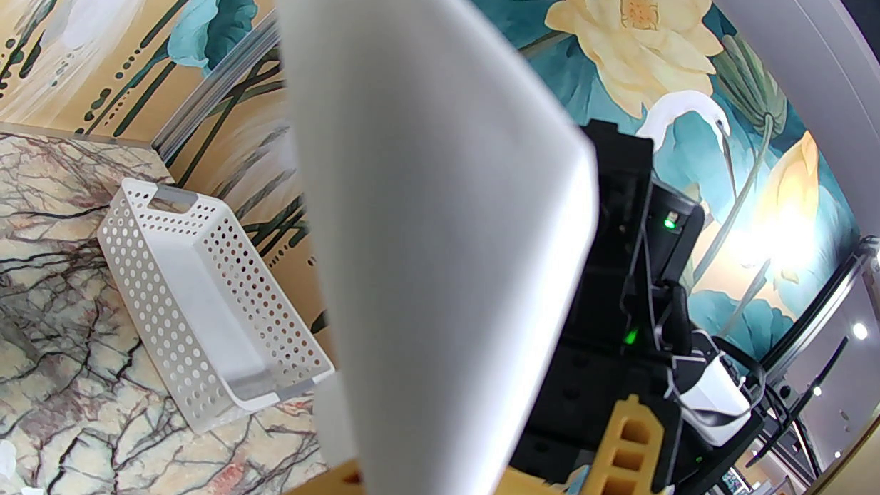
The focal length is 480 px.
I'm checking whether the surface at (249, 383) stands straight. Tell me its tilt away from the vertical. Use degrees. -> 88 degrees
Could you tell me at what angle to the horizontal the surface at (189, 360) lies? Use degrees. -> 85 degrees
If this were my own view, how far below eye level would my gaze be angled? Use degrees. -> 7 degrees
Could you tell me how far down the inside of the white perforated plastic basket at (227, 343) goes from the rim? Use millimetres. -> 80 mm
